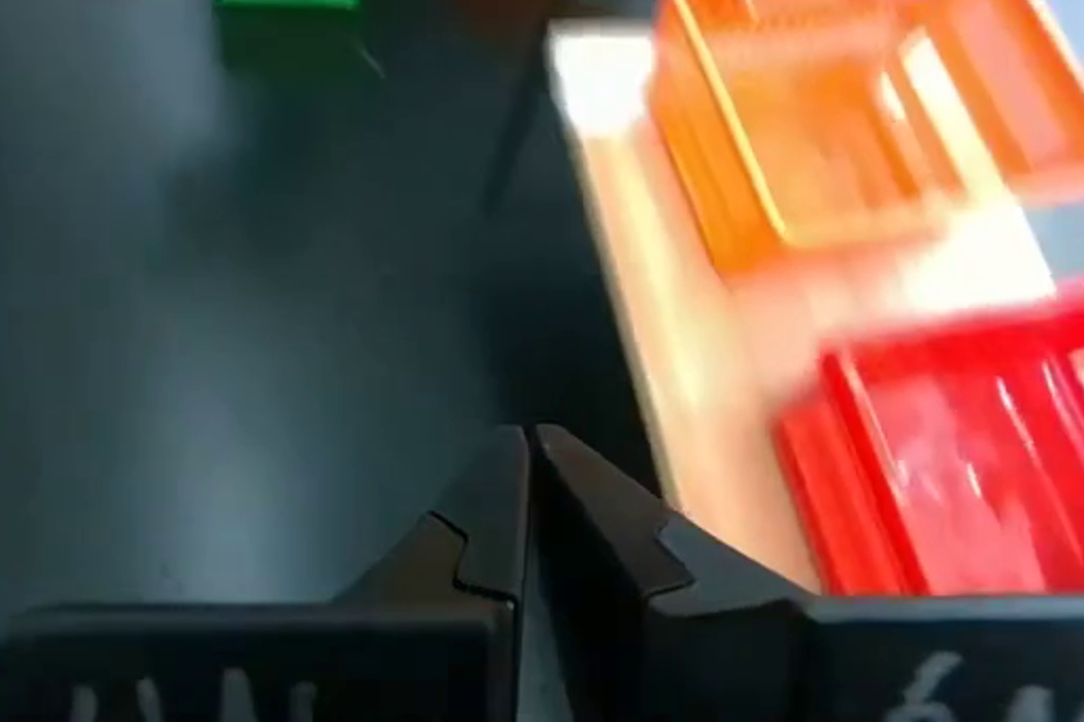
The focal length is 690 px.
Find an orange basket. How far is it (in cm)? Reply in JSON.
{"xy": [873, 98], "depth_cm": 30.1}
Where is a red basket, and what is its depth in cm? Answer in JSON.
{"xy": [968, 442], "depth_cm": 24.6}
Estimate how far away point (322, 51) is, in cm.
44.1
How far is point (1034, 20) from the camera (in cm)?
26.1
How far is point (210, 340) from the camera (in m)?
0.372
